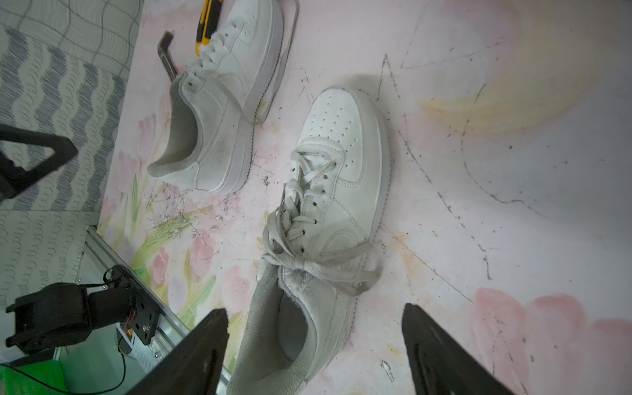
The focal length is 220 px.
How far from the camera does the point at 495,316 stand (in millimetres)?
188

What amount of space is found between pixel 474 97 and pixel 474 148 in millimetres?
45

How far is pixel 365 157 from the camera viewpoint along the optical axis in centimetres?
20.9

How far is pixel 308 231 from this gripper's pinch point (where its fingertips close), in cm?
9.1

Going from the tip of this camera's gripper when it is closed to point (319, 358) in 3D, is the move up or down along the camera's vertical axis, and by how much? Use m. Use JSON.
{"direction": "down", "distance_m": 0.073}

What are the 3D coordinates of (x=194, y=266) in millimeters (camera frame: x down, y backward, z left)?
(119, -384, 206)

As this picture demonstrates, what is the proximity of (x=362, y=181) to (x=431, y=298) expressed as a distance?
0.406ft

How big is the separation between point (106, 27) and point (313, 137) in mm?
701

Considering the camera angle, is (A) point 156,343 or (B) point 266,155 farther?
(A) point 156,343

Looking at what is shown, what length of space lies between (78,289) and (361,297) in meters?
0.494

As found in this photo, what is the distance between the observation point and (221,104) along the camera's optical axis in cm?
27.4

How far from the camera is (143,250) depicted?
1.535 ft

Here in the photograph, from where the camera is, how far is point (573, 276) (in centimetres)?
16.8

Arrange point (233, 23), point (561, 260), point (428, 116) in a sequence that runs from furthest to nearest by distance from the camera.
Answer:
1. point (233, 23)
2. point (428, 116)
3. point (561, 260)

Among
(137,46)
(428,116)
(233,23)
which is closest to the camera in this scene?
(428,116)

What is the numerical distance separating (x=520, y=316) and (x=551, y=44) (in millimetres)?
212

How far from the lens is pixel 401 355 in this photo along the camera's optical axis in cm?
22.0

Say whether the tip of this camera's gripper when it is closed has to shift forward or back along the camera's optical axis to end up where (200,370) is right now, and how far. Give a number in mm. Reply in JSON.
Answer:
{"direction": "back", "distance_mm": 19}

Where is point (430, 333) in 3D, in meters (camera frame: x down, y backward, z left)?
(0.045, -0.076, -0.040)

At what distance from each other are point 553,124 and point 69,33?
0.868 m

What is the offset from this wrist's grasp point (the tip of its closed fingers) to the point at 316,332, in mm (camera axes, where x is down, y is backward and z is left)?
(51, -77, -2)

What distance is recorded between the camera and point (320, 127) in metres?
0.216

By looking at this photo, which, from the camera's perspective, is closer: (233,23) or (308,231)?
(308,231)

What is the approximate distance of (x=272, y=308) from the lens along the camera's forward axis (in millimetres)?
211

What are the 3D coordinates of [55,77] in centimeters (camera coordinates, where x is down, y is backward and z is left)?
(-24.4, -50.1, 58.7)

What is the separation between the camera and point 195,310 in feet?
1.224
